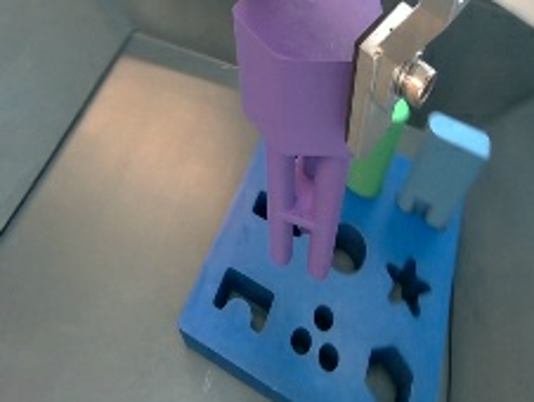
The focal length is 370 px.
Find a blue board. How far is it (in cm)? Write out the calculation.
Location: (355, 353)
Opposite edges: (198, 278), (448, 314)
Span in pixels = √((448 - 198)² + (314 - 278)²) = 253 px
Real span ≈ 24.0 cm
Distance = focal length × real span / span in pixels = 370 × 24.0 / 253 = 35.1 cm
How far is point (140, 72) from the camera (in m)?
0.525
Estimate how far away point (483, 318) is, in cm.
37.0
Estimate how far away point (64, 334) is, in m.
0.366
